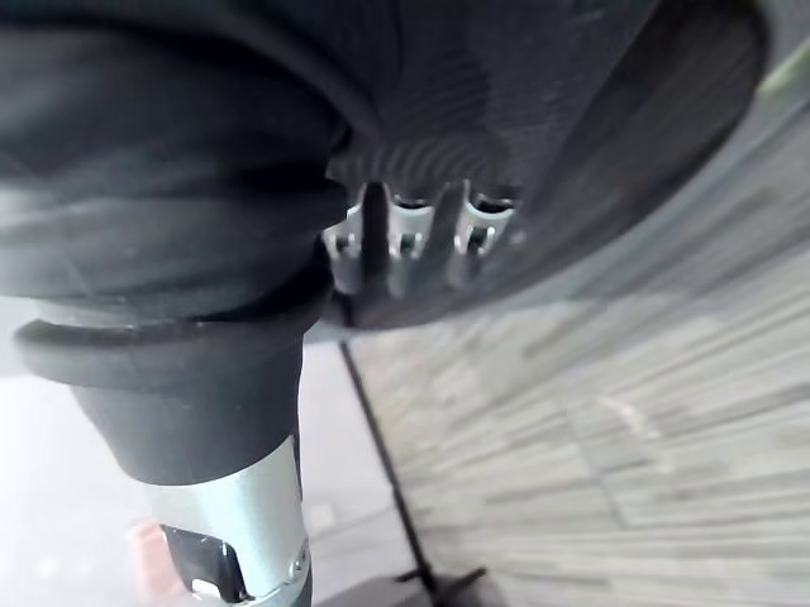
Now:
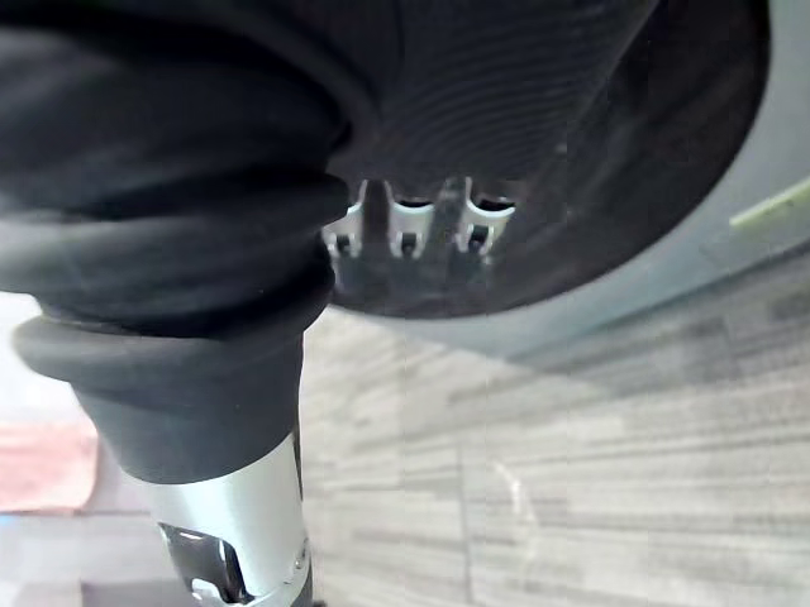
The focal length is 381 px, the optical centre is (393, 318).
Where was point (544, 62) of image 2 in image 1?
on the gripper
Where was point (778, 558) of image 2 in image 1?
out of view
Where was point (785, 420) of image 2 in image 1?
out of view
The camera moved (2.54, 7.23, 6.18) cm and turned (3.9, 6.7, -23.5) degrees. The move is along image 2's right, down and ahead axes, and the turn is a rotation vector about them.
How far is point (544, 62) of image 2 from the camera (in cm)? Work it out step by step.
In image 1: it moves with the camera, so can't triangulate
Estimated depth ≈ 7.5 cm
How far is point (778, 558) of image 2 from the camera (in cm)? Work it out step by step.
In image 1: out of view, so can't triangulate
Estimated depth ≈ 44.1 cm
